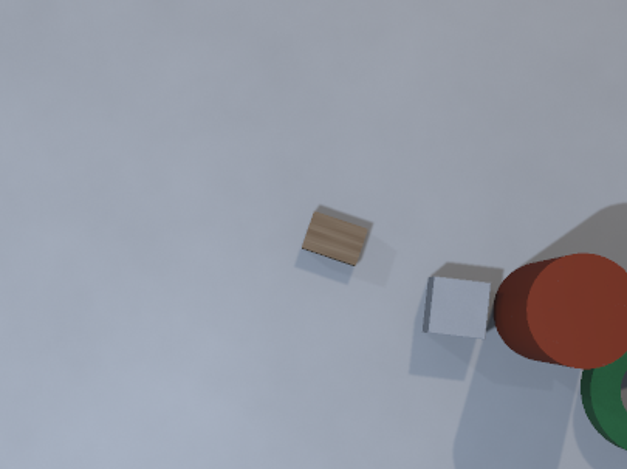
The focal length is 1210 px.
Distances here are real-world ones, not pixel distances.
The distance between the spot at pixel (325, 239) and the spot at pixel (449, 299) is 6.2 cm.
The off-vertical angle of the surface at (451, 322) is 90 degrees.
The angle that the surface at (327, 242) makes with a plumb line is 90 degrees.
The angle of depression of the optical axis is 86 degrees.
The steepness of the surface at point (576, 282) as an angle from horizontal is 0 degrees.
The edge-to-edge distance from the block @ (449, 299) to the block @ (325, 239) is 3.4 cm.
